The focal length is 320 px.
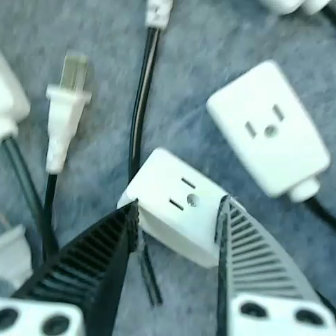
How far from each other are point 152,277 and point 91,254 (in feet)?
0.202

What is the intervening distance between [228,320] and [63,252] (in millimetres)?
53

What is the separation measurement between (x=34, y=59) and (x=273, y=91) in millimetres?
107

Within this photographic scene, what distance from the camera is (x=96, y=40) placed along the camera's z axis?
142 millimetres

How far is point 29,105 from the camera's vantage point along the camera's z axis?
0.459ft

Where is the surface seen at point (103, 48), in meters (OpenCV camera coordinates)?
(-0.029, -0.054, 0.143)

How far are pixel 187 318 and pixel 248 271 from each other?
0.260 ft

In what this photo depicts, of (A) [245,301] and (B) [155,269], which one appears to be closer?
(A) [245,301]

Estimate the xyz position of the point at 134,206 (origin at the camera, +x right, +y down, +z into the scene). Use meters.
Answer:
(-0.014, 0.016, 0.129)

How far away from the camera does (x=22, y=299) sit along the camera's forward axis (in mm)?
79

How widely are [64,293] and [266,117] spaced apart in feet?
0.308

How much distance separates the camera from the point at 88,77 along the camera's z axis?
0.145m

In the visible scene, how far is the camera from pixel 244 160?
129 millimetres

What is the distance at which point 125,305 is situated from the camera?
157mm

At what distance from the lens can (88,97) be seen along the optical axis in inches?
5.64

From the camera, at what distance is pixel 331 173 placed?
0.464 ft

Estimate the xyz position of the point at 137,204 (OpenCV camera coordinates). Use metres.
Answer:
(-0.012, 0.015, 0.132)

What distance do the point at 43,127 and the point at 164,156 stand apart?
61mm

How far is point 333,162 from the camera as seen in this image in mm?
141

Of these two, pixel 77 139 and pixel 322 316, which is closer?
pixel 322 316

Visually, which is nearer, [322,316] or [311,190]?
[322,316]
